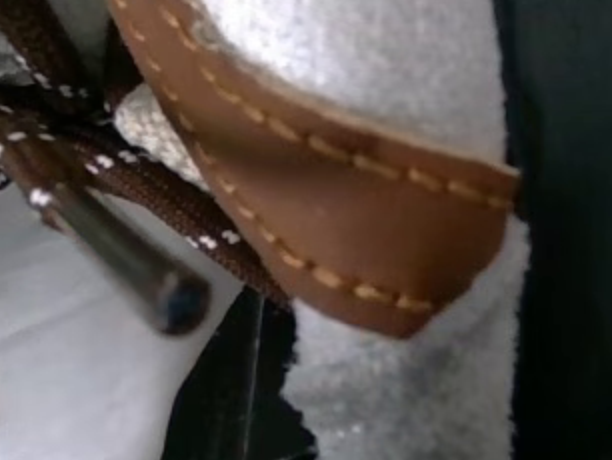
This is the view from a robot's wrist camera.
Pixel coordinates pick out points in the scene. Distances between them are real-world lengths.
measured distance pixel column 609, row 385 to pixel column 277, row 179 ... 1.3 inches
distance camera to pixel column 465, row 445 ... 2.3 inches
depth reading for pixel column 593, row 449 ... 2.5 inches
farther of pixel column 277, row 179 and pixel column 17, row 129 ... Pixel column 17, row 129
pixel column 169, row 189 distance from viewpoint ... 2.8 inches
